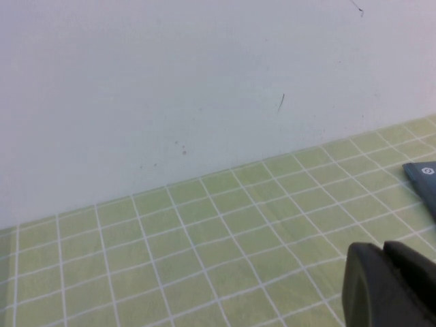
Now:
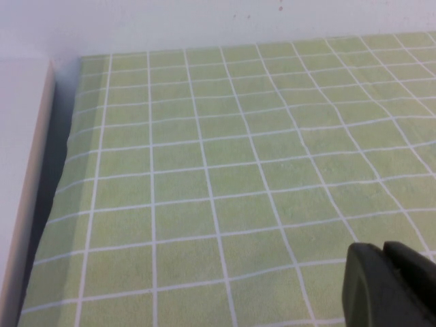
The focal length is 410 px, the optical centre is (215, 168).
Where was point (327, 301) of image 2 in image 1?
out of view
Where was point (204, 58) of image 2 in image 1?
[116, 214]
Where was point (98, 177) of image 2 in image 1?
out of view
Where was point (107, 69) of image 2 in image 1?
[15, 248]
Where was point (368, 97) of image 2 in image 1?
[278, 239]
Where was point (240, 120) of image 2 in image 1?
[160, 296]
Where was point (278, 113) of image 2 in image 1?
[197, 278]
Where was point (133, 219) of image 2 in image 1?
out of view
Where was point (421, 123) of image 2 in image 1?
[330, 266]
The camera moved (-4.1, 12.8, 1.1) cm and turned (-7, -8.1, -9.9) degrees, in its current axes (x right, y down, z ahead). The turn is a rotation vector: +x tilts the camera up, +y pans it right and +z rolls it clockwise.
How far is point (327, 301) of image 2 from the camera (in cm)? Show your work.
Match in image 1: out of view, so can't triangulate
Depth ≈ 28.0 cm
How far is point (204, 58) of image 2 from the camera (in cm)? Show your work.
Match in image 1: (116, 214)
Lens distortion: small
With the camera's turn undone = (116, 214) rotated by (7, 8.1, 9.9) degrees = (174, 151)
Shift in y = 151 - 58 = 93 px
Pixels from centre = 151 - 168 = -17 px
Depth = (focal length · move down - pixels from centre · move ahead) / shift = (410 · 12.8 - (-17) · 1.1) / 93 = (5248 - (-18.7)) / 93 = 5266.7 / 93 = 56.6 cm
